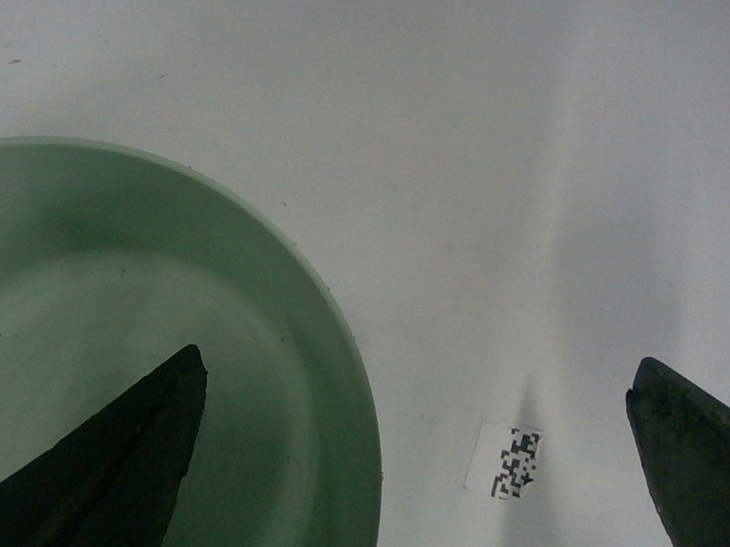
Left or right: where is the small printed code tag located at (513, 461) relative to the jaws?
Right.

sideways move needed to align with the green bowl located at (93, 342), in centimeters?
7.9 centimeters left.

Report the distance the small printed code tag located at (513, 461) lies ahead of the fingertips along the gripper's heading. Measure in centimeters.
1.2 centimeters.

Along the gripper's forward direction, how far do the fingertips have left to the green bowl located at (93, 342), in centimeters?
2.1 centimeters.

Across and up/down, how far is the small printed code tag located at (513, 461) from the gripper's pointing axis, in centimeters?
2.7 centimeters right; 4.5 centimeters down.

